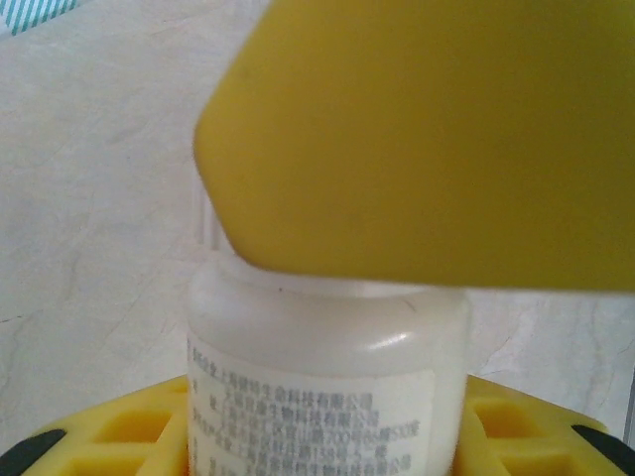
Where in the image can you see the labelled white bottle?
[327, 347]

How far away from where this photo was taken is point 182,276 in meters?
0.321

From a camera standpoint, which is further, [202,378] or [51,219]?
[51,219]

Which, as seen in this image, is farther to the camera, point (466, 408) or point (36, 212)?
point (36, 212)

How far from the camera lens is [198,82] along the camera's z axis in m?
0.432

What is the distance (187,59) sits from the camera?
446 millimetres

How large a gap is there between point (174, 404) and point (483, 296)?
345 mm

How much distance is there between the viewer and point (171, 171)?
36.9cm

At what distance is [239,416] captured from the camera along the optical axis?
51 millimetres

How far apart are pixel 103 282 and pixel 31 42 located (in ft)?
1.002

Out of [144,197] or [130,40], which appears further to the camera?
[130,40]

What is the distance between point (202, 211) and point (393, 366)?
1.070 ft

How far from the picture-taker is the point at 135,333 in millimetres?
292

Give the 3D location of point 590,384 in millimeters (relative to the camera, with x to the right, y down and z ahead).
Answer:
(242, 126, 334)

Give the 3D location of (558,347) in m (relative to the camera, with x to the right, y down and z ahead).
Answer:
(0.221, 0.097, 0.347)

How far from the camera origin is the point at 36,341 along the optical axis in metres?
0.278

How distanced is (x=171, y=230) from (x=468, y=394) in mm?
312

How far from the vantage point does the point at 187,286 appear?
317mm
